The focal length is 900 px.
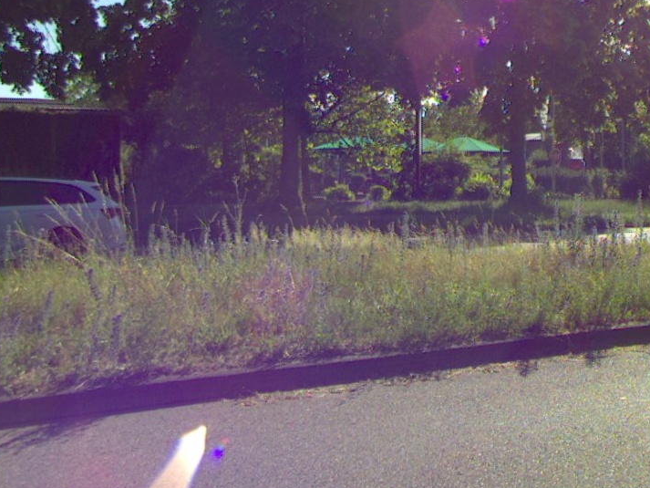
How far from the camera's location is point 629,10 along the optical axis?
32156mm

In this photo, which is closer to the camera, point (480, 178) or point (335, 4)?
point (335, 4)

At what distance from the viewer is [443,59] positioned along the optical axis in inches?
1235

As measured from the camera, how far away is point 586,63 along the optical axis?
30.9 metres

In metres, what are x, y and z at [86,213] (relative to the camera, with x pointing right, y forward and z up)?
(-3.75, 14.62, 0.48)

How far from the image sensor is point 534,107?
3997 centimetres

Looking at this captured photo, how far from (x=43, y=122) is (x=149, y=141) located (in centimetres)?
401

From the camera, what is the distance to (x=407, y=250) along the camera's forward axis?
358 inches

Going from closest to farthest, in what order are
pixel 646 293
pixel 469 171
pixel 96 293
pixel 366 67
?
pixel 96 293
pixel 646 293
pixel 366 67
pixel 469 171

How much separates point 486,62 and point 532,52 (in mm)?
2112

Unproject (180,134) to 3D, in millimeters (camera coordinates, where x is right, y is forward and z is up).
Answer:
(-6027, 38122, 4449)

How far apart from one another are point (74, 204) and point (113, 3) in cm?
1553

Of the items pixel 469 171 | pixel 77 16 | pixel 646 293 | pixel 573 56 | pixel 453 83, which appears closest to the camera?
pixel 646 293

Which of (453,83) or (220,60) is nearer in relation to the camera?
(220,60)

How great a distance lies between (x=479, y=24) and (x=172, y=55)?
503 inches

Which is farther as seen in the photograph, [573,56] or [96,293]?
[573,56]

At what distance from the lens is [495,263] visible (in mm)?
8761

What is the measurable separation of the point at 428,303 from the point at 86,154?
2973 cm

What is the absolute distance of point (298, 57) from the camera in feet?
85.2

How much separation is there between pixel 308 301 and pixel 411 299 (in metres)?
0.81

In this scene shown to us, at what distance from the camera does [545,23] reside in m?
28.0

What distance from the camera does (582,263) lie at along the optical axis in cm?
896

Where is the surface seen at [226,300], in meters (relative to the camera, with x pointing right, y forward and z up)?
(-0.77, 7.33, -0.42)
